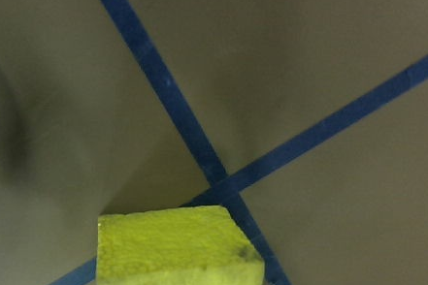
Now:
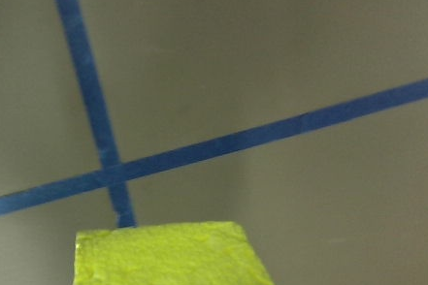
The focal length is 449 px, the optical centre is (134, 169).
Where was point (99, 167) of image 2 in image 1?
[208, 186]
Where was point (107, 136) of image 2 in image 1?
[207, 152]
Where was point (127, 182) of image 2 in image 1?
[240, 193]
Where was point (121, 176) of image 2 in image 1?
[233, 189]
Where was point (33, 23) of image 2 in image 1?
[106, 64]
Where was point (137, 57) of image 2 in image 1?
[217, 64]
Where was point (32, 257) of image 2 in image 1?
out of view
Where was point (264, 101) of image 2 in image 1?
[362, 66]
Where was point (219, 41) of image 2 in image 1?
[298, 19]
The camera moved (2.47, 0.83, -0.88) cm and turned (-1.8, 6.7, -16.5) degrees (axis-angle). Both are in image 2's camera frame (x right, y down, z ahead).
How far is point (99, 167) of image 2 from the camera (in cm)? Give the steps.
Match in image 1: (208, 186)
Lens distortion: small
Corrected for the turn = (208, 186) rotated by (1.8, -6.7, 16.5) degrees = (150, 185)
Shift in x = 150 - 99 = 51 px
Pixels from centre = 150 - 134 = 16 px
Depth = (focal length * move right - pixels from centre * move ahead) / shift = (449 * 2.47 - 16 * (-0.88)) / 51 = (1109.03 - (-14.08)) / 51 = 1123.11 / 51 = 22.0 cm
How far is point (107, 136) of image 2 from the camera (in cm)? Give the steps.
Match in image 1: (207, 152)
Lens distortion: small
Corrected for the turn = (207, 152) rotated by (1.8, -6.7, 16.5) degrees = (158, 152)
Shift in x = 158 - 107 = 51 px
Pixels from centre = 158 - 134 = 24 px
Depth = (focal length * move right - pixels from centre * move ahead) / shift = (449 * 2.47 - 24 * (-0.88)) / 51 = (1109.03 - (-21.12)) / 51 = 1130.15 / 51 = 22.2 cm
